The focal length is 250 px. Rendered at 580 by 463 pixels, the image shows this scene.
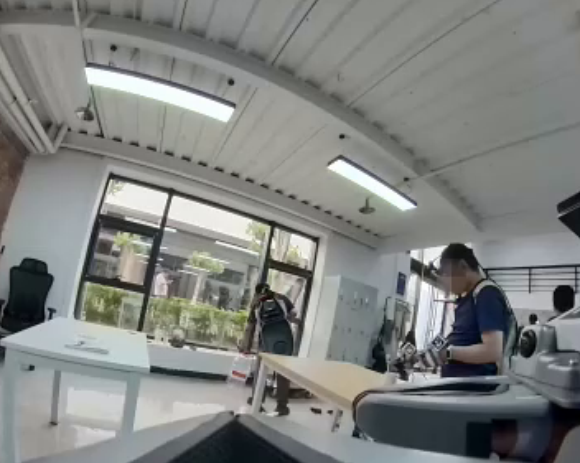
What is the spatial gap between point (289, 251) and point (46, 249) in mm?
3615

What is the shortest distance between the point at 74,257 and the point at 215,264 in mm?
1953

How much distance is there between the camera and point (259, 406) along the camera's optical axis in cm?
160.2

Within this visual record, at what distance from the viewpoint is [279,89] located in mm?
1893

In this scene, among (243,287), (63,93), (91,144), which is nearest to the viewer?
(63,93)

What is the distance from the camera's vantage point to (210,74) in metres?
1.99

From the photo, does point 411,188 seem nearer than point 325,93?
No

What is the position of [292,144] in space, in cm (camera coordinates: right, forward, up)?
(4.4, 282.4, 96.1)

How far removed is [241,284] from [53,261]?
2.67 meters

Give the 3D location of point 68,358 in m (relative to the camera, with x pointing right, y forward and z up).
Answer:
(-0.786, 0.583, -0.419)

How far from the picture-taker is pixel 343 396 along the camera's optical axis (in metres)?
1.06

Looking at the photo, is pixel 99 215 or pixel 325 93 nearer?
pixel 325 93

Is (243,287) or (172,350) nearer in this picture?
(172,350)

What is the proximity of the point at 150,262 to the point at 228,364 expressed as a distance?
1.83 meters

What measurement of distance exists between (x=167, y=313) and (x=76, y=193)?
6.766ft

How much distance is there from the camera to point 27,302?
66.94 inches

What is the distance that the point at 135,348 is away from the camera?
37.57 inches

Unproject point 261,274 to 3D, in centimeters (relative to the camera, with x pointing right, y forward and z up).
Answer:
(-44.0, 386.1, -66.1)

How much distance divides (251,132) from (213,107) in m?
0.86

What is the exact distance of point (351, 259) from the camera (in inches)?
182.05

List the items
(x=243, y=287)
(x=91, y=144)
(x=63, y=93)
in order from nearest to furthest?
(x=63, y=93)
(x=91, y=144)
(x=243, y=287)

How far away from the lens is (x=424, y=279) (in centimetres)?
612.9

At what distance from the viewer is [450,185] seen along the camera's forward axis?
290.6 centimetres
